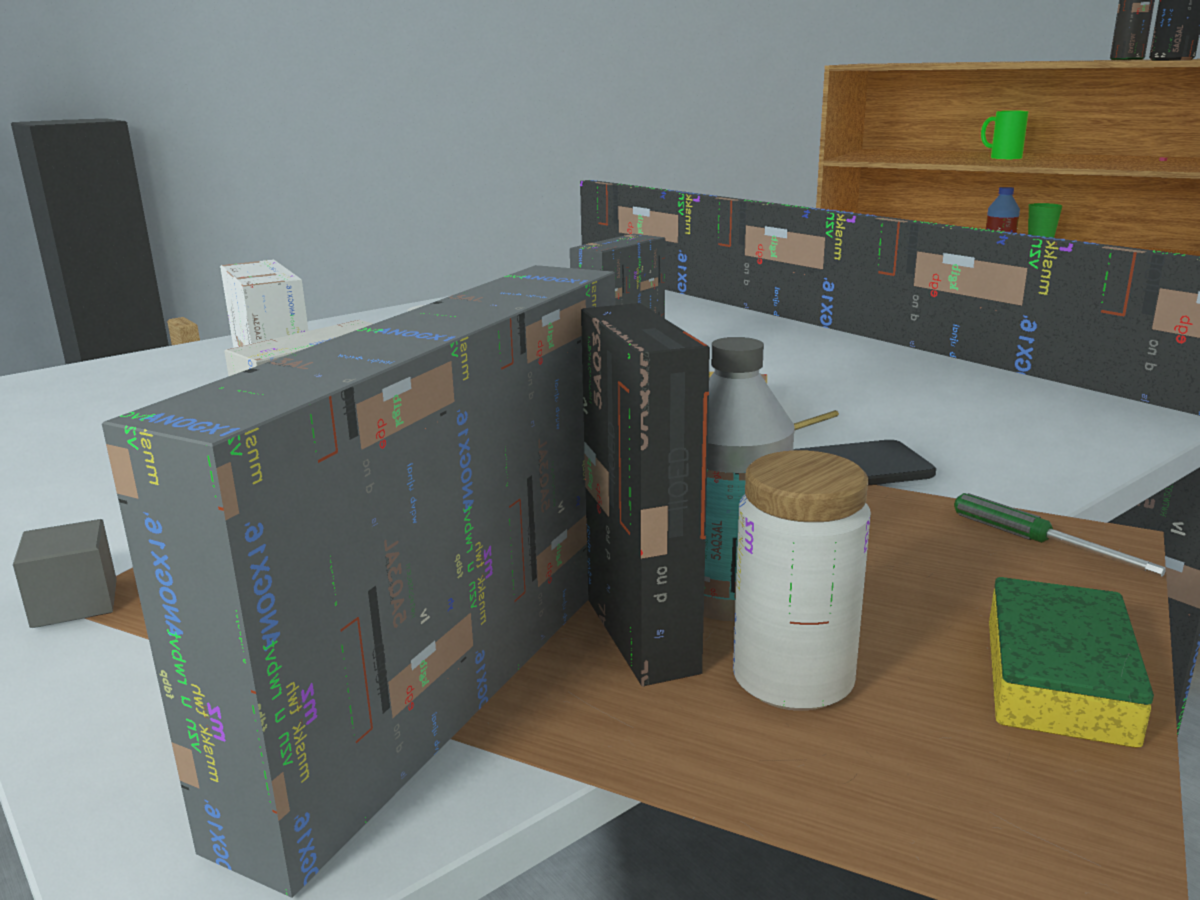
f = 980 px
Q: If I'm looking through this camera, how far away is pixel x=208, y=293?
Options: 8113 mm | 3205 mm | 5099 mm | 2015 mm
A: 3205 mm
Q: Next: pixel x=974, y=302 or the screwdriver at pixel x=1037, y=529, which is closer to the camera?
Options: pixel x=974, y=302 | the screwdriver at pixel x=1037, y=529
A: the screwdriver at pixel x=1037, y=529
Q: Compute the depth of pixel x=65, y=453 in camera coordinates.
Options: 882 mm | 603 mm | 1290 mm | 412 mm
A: 882 mm
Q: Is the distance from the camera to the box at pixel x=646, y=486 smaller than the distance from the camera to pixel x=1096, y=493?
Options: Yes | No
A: Yes
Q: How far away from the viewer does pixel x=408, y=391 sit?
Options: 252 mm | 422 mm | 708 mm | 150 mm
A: 422 mm
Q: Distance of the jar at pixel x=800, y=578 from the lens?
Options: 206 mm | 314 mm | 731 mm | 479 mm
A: 479 mm
